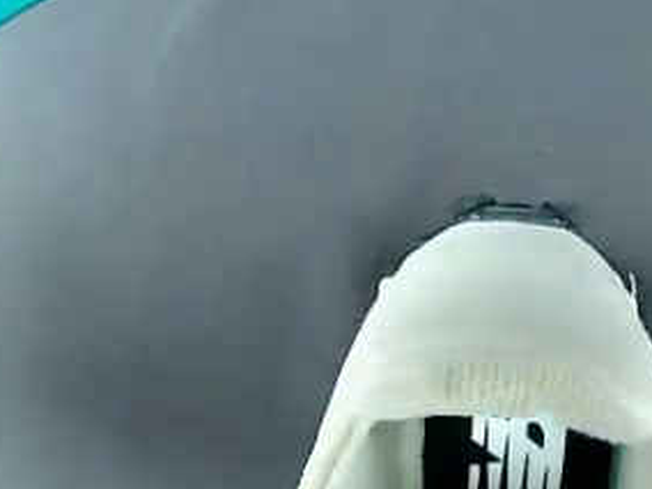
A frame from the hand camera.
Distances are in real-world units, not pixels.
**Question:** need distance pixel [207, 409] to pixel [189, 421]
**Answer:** 1.2cm

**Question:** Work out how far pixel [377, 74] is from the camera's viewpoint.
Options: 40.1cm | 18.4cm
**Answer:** 18.4cm

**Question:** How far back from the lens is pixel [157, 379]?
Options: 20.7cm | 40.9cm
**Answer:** 20.7cm

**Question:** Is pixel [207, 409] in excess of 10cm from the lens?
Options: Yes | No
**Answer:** Yes

